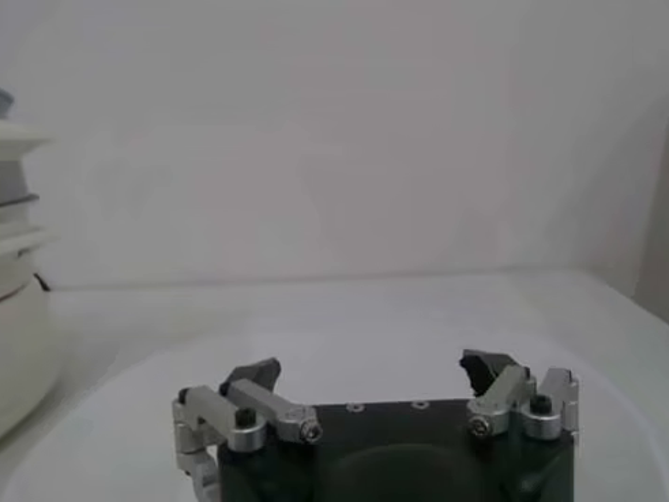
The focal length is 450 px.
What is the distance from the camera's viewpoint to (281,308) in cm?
49.5

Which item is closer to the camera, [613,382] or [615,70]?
[613,382]

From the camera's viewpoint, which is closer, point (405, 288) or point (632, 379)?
point (632, 379)

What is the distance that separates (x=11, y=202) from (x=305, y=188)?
0.323 meters

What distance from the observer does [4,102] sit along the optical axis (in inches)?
12.39

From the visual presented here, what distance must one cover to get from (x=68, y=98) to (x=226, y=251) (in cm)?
26.8

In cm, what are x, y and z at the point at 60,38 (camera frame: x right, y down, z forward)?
(-32.7, -25.3, 54.7)

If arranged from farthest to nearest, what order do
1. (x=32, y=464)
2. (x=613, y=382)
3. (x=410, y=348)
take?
1. (x=410, y=348)
2. (x=613, y=382)
3. (x=32, y=464)

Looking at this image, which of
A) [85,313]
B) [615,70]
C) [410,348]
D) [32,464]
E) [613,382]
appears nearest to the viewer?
[32,464]

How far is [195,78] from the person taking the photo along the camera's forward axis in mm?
541

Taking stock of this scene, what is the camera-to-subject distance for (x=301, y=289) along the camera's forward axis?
1.855ft

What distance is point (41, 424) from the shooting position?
30.8cm

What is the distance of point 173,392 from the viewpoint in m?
0.303

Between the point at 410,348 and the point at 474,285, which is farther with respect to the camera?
the point at 474,285

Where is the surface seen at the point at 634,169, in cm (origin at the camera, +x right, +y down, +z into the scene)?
(35.3, -9.5, 51.5)

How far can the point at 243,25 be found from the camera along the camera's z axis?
1.699 feet

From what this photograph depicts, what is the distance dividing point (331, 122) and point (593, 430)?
0.419m

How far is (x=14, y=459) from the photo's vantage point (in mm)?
273

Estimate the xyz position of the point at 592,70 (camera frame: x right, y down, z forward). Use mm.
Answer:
(287, -201, 491)

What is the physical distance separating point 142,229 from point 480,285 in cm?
44.0

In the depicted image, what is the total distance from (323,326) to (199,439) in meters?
0.265

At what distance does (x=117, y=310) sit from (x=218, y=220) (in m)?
0.162

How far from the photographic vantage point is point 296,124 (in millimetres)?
543
